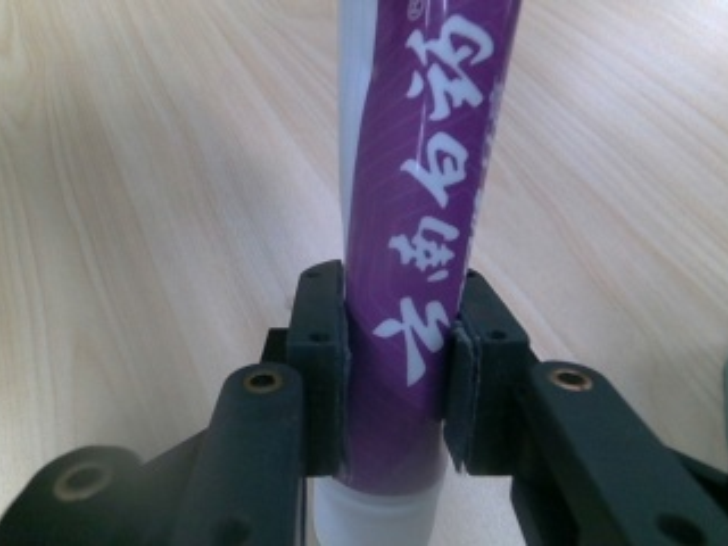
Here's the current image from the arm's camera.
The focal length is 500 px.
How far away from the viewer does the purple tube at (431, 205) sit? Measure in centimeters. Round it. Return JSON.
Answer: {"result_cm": 8}
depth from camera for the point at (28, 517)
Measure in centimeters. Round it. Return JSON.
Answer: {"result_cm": 5}
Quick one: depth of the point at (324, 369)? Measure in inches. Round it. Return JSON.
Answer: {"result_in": 3}
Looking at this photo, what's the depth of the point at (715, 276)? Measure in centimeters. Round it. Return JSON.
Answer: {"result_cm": 20}
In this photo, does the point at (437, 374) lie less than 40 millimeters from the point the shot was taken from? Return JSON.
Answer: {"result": false}
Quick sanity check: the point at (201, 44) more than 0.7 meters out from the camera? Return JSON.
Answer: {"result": false}
